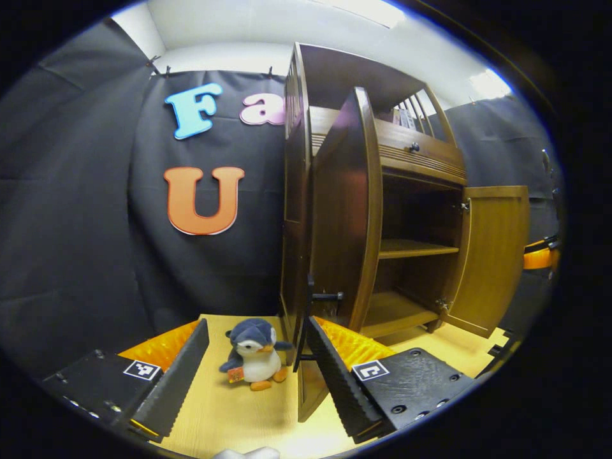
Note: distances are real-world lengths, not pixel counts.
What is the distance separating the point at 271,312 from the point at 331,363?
0.751 metres

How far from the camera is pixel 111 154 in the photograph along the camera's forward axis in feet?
1.279

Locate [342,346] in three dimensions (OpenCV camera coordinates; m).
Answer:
(0.026, 0.078, 0.103)

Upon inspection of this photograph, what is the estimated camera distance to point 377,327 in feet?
1.753

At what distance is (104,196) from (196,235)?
1.221ft

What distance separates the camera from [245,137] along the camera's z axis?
71.0cm

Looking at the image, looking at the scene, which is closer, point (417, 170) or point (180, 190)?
point (417, 170)

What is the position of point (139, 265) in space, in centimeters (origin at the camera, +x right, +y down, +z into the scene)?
(-61.4, 15.6, 56.4)

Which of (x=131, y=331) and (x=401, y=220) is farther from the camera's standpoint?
(x=401, y=220)

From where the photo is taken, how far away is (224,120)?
675 millimetres

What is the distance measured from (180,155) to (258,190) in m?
0.346

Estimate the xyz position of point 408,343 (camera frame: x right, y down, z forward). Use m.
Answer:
(0.368, 0.414, 0.515)

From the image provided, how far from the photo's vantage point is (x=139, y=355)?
6.0 cm

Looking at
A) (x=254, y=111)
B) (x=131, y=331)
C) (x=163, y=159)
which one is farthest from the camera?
(x=254, y=111)

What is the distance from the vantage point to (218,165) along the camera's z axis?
675 millimetres

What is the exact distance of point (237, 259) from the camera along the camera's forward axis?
0.707 meters

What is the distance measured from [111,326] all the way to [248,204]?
70.3 cm

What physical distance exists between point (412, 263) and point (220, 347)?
775mm

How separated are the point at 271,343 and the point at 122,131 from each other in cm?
87.3

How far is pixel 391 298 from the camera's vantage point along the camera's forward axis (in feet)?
2.462

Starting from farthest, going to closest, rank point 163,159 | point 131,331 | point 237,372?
point 163,159, point 131,331, point 237,372

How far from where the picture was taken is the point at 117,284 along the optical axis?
419mm

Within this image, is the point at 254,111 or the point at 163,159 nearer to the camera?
the point at 163,159
